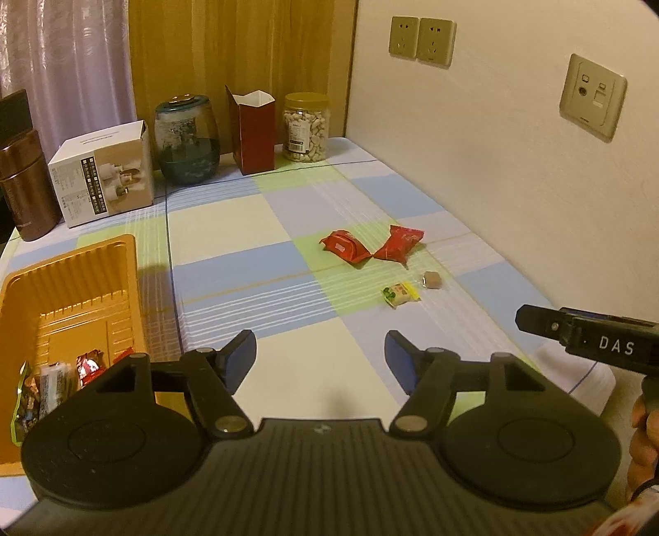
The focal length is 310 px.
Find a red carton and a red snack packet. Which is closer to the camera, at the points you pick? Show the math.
Red carton: at (252, 110), depth: about 49.6 cm
Red snack packet: at (340, 243), depth: about 40.4 cm
Depths: 40.4 < 49.6
Closer: red snack packet
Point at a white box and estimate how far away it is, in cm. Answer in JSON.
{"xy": [101, 174], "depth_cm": 40.7}
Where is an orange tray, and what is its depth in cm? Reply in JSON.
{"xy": [72, 304], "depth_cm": 30.5}
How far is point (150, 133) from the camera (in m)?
0.52
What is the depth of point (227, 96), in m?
0.53
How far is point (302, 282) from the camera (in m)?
0.37
